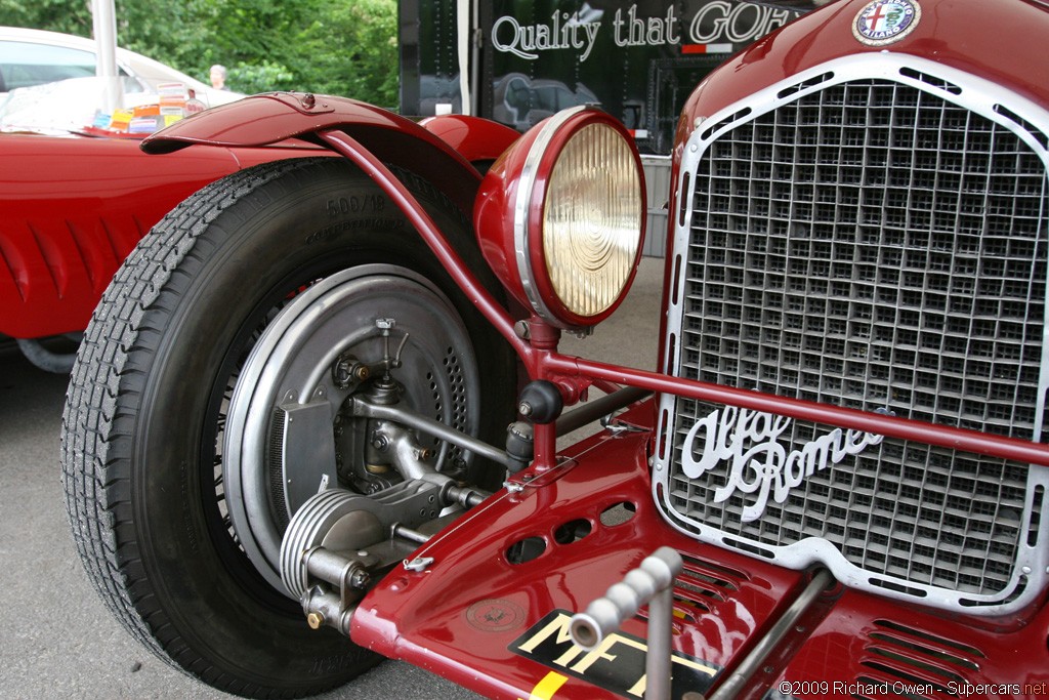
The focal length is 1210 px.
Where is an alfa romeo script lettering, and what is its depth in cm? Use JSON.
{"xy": [761, 454], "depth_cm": 135.3}
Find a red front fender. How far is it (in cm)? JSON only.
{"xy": [355, 124], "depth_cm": 152.1}
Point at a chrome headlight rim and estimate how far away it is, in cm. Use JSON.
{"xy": [536, 213], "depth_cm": 131.4}
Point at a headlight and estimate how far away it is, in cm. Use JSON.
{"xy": [567, 216], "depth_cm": 135.0}
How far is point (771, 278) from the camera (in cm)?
131.5
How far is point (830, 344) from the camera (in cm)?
129.3
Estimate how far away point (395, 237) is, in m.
1.637
